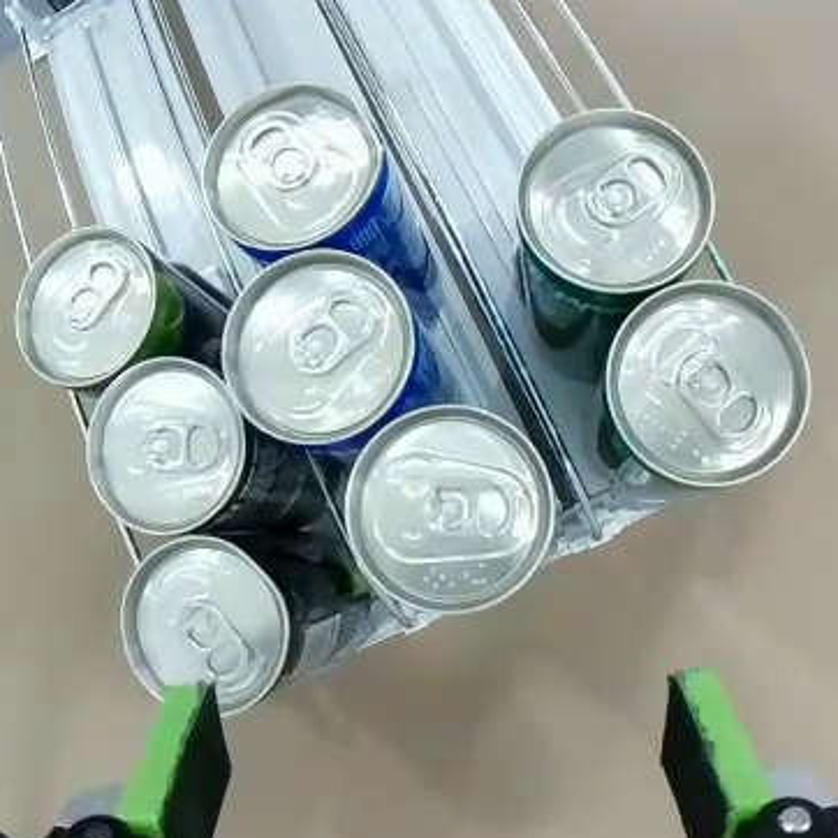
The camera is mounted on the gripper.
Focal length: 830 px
Q: In this picture, how far from the camera is the blue-and-white can near x=327, y=350? A rough figure will do.
A: The camera is 213 millimeters from the blue-and-white can near x=327, y=350.
Q: How wide should I open the fingers to get around the blue-and-white can near x=327, y=350? A rough figure will do.
A: 52 millimeters
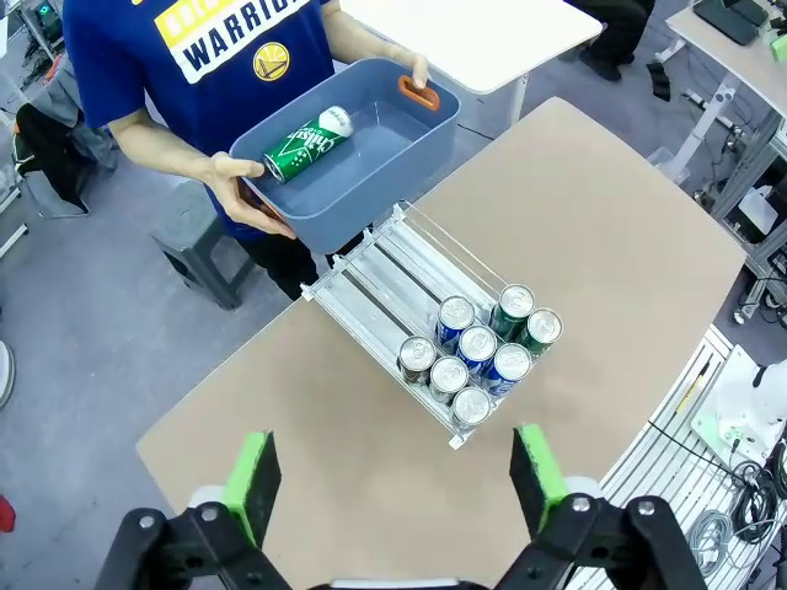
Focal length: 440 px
Q: In this picture, how far from the camera is the blue-and-white can near x=476, y=341? A rough figure will do.
A: The camera is 592 millimeters from the blue-and-white can near x=476, y=341.
Q: How wide should I open the fingers to get around the green can near x=542, y=331? A rough figure will do.
A: 61 millimeters
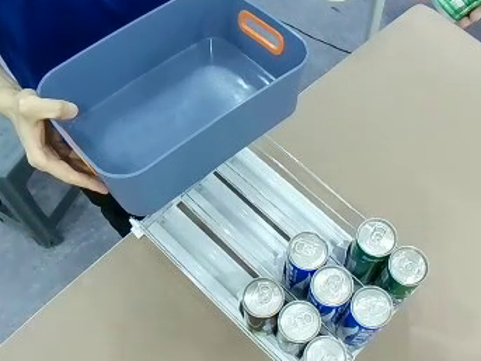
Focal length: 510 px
Q: In this picture, how far from the camera is the blue-and-white can near x=330, y=283? A rough figure will do.
A: The camera is 593 millimeters from the blue-and-white can near x=330, y=283.
Q: How wide should I open the fingers to get around the blue-grey plastic bin? A rough figure will do.
A: 287 millimeters
